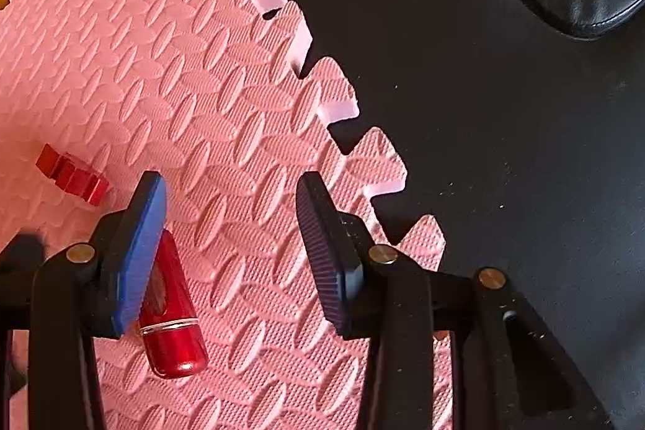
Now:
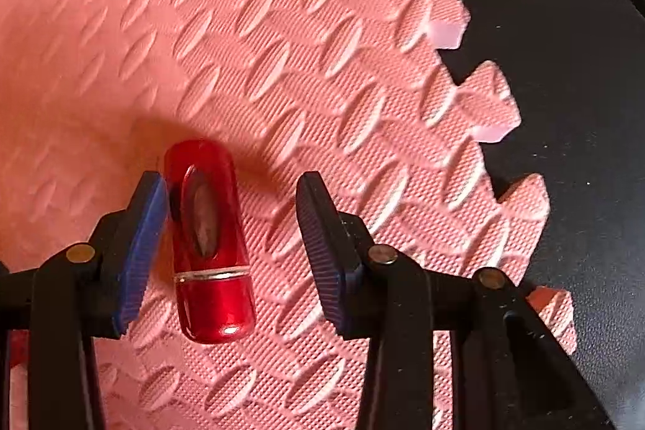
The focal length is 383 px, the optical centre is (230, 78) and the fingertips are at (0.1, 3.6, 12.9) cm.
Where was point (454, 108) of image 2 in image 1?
[345, 174]
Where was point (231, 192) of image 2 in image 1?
[175, 267]
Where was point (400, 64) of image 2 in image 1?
[297, 146]
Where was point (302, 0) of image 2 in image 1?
[217, 103]
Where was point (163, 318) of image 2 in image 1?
[145, 367]
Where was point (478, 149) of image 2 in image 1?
[369, 204]
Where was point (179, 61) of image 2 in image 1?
[130, 167]
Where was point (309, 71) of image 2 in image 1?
[226, 163]
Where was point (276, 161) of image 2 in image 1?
[209, 237]
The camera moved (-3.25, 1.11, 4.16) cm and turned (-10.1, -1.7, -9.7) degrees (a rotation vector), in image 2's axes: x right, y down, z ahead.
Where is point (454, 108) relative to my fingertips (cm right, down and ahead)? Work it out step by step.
Same point in image 1: (345, 174)
Lens distortion: too large to triangulate
Depth ~ 12.4 cm
Right of the camera ~ 8.3 cm
Down from the camera ~ 1.1 cm
Offset = (right, down, depth) - fingertips = (8.3, 1.1, 12.4) - (0.1, 3.6, 12.9) = (8.2, -2.5, -0.5) cm
Between the fingers? no
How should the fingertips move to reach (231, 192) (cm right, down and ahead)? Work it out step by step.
Same point in image 1: (175, 267)
Lens distortion: too large to triangulate
Depth ~ 12.7 cm
Right of the camera = (x - centre x) * depth / focal length = (231 - 230) * 12.7 / 383 = 0.0 cm
Down from the camera = (y - centre y) * depth / focal length = (192 - 78) * 12.7 / 383 = 3.8 cm
Offset = (right, down, depth) - fingertips = (0.0, 3.8, 12.7) - (0.1, 3.6, 12.9) = (-0.1, 0.2, -0.2) cm
Between the fingers? yes
